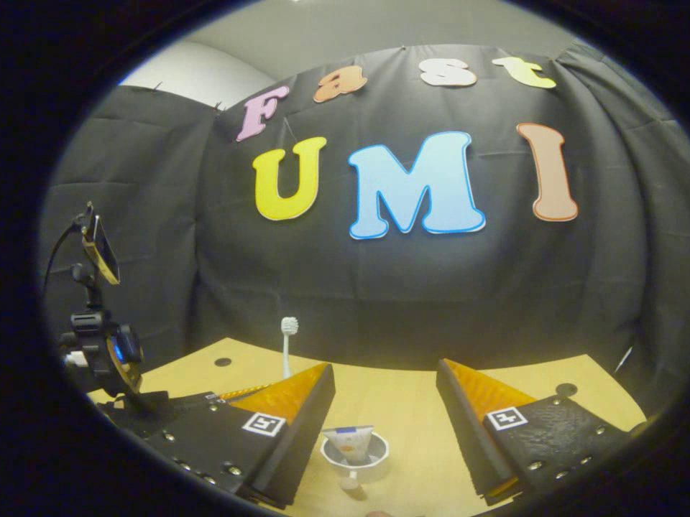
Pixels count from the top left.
Operator: Find the table. Give the pixel, then the depth in mm.
Robot: x=395, y=391, 389 mm
Operator: what depth is point x=435, y=276 at
Tell me briefly.
Robot: The depth of point x=435, y=276 is 516 mm.
Operator: What's the range from the camera to point x=300, y=169? Tell me briefly.
Robot: Point x=300, y=169 lies at roughly 761 mm from the camera.
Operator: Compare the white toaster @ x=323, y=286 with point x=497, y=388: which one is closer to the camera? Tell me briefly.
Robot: There isn't a white toaster in this view.
